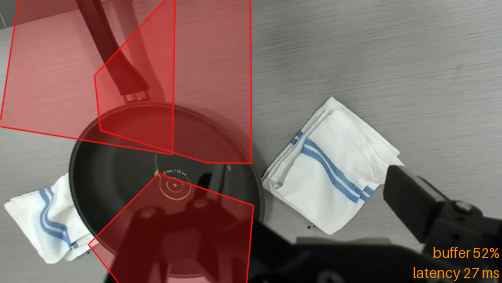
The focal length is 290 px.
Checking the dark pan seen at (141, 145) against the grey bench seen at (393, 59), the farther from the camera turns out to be the dark pan.
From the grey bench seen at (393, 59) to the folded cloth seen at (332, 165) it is 16.7 cm.
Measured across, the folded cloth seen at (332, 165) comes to 17.6 cm.
